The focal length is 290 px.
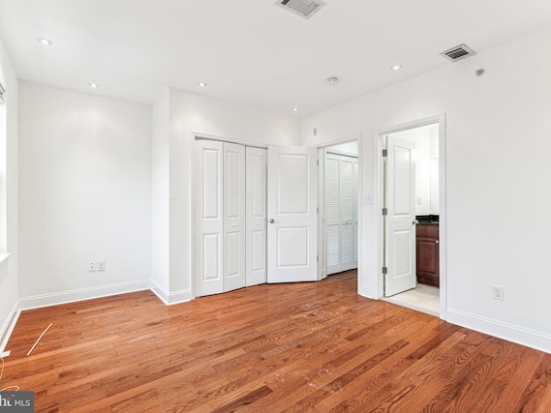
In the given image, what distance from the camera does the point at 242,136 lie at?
411 cm

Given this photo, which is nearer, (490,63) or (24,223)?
(490,63)

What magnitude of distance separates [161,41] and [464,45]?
2667 millimetres

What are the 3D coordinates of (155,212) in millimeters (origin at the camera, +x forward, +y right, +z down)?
(4020, -1663, 80)

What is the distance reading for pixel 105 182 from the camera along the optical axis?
383 cm

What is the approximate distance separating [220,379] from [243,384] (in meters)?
0.17

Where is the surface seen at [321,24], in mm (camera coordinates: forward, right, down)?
(2305, 369, -1449)

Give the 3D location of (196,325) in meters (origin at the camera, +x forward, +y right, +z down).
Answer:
(2.88, -0.79, 1.18)

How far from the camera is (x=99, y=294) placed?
3.76 metres

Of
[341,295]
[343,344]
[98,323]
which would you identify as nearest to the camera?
[343,344]

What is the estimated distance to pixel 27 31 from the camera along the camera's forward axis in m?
2.39

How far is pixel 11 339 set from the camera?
8.49 feet

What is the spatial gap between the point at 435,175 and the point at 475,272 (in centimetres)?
274

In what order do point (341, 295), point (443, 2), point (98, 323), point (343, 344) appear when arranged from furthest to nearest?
point (341, 295)
point (98, 323)
point (343, 344)
point (443, 2)

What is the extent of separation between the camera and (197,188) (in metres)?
3.73

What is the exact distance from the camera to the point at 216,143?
3.87 m

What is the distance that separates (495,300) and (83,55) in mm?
4468

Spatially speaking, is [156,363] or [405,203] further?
[405,203]

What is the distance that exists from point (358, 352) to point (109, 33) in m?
3.32

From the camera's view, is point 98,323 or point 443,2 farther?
point 98,323

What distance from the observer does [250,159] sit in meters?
4.22

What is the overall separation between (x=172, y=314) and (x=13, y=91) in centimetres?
288

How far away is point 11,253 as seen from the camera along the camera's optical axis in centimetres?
288
